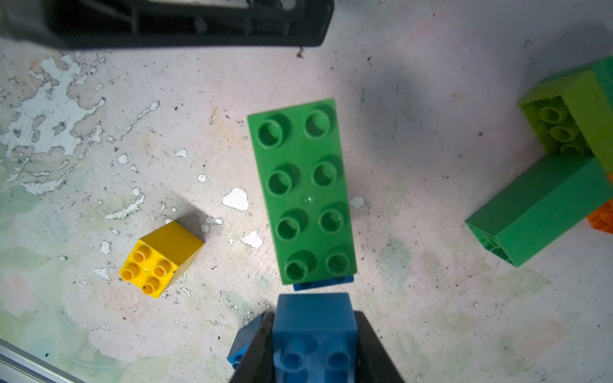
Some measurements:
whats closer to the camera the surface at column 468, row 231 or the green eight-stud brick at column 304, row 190 The green eight-stud brick at column 304, row 190
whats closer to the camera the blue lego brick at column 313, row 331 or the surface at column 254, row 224 The blue lego brick at column 313, row 331
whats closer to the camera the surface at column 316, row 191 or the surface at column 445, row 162 The surface at column 316, row 191
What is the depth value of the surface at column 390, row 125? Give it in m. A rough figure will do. Approximately 0.17 meters
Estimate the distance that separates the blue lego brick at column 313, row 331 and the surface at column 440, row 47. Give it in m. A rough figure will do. Approximately 0.19 meters
